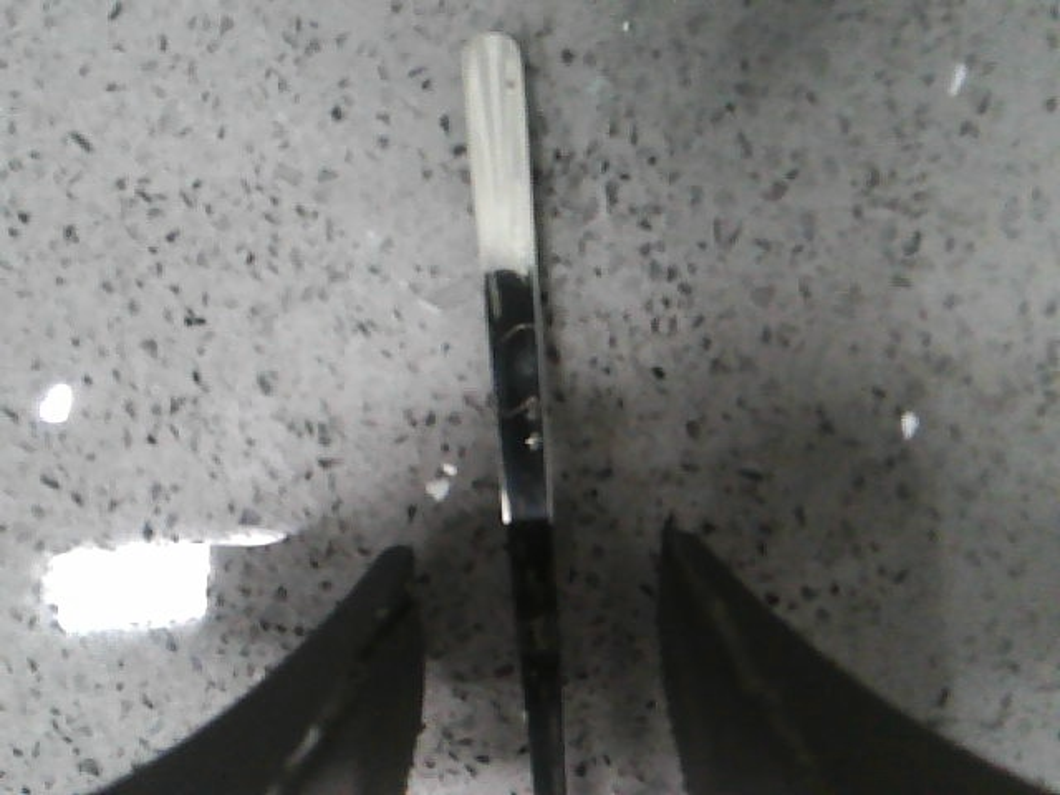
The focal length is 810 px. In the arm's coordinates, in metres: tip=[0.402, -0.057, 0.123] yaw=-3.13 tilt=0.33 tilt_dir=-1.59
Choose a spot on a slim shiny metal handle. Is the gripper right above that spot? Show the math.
Slim shiny metal handle: pixel (509, 332)
Going straight down, the gripper lands at: (545, 590)
Offset right in the image ≈ -0.005 m
Offset up in the image ≈ 0.039 m
Image right, in the arm's axes = (cos(yaw), sin(yaw)) = (cos(-3.13), sin(-3.13)) = (-1.000, -0.012)
Image up, in the arm's axes = (-sin(yaw), cos(yaw)) = (0.012, -1.000)
Move = offset right · image right + offset up · image up = -0.005 · (-1.000, -0.012) + 0.039 · (0.012, -1.000) = (0.005, -0.039) m
Target = tip + move = (0.402, -0.057) + (0.005, -0.039) = (0.407, -0.096) m
Distance to move = √(0.005² + (-0.039)²) = 0.039 m
Lined up (within 0.02 m)? 0.039 ≥ 0.02, so no
